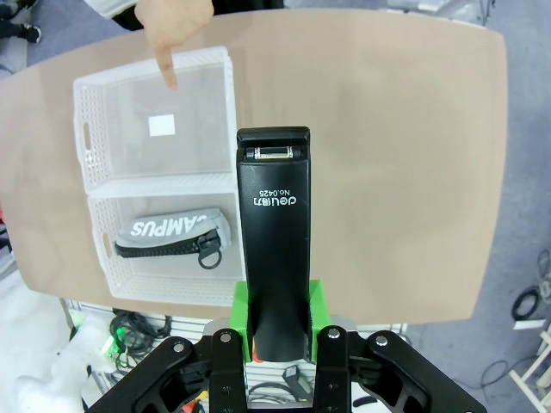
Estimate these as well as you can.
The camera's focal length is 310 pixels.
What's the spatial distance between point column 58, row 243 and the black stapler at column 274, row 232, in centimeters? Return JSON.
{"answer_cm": 74.0}
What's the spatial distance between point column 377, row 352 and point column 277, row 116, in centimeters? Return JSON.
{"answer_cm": 45.6}
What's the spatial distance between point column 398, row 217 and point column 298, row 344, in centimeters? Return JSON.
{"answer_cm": 45.2}
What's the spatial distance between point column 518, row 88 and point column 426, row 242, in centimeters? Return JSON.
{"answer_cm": 130.5}
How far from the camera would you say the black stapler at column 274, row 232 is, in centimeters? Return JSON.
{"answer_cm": 11.1}
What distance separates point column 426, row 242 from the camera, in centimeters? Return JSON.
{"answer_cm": 54.0}
